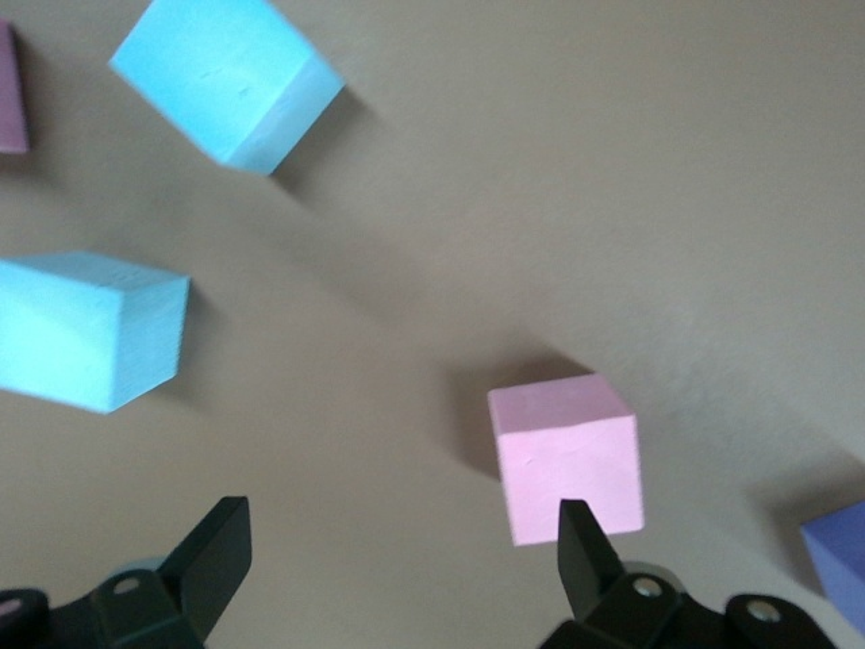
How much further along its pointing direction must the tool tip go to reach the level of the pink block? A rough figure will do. 8 centimeters
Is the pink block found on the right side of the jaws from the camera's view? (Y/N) Y
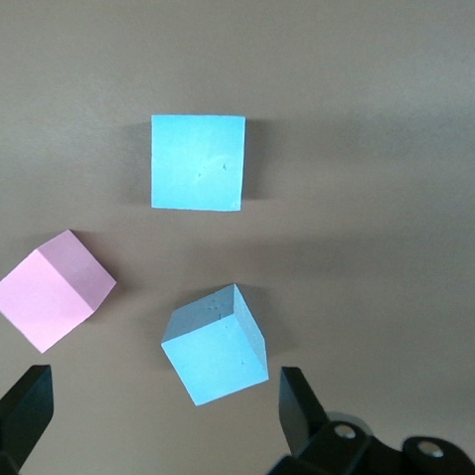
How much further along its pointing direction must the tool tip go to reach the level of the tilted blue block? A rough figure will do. 12 centimeters
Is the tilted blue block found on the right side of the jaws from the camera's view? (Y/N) Y
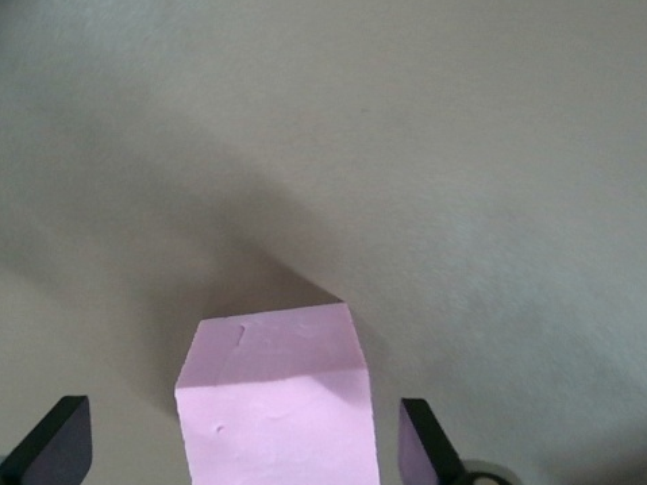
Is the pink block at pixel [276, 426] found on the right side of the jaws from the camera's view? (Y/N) Y
